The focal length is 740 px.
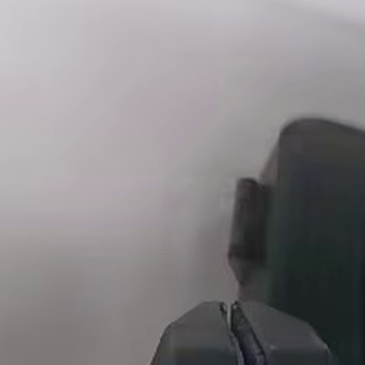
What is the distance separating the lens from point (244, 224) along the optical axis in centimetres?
17.0

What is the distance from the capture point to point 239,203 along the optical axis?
0.577ft

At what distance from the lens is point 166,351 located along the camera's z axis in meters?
0.075

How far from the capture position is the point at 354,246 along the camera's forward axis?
0.156 metres

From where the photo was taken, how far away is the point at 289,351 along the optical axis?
0.072m
